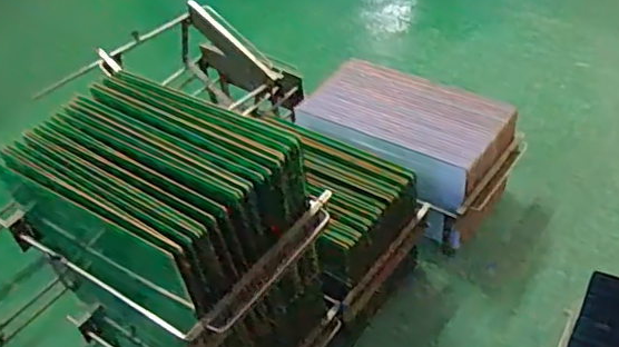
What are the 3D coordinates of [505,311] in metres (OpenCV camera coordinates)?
(0.546, 0.386, 1.789)

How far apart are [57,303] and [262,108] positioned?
2.923 feet

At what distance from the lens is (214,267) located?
1.140 meters

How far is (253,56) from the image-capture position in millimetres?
2112

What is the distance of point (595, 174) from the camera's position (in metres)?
2.118

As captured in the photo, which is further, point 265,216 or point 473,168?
point 473,168

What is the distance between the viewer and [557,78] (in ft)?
8.492

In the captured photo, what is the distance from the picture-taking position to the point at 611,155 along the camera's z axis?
85.20 inches

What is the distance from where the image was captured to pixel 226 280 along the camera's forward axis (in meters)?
1.169

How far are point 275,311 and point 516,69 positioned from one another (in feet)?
5.709

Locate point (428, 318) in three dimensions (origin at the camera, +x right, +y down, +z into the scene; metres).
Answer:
(0.331, 0.406, 1.797)

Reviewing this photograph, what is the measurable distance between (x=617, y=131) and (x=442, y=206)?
0.798 meters

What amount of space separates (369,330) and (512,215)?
62.3 centimetres

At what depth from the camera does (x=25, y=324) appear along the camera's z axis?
174.2cm

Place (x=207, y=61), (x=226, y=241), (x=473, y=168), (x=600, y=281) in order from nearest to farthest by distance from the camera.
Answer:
(x=226, y=241) → (x=600, y=281) → (x=473, y=168) → (x=207, y=61)

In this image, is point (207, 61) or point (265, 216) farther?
point (207, 61)

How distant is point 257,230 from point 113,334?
709mm

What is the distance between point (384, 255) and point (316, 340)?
28.6 cm

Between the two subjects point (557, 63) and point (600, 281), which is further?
point (557, 63)

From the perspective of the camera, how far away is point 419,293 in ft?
6.084

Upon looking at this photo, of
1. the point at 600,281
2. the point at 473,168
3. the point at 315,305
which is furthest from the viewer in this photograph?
the point at 473,168

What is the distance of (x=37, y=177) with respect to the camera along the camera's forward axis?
1.327 meters

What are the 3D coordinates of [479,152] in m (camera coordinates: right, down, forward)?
(0.485, -0.058, 1.862)
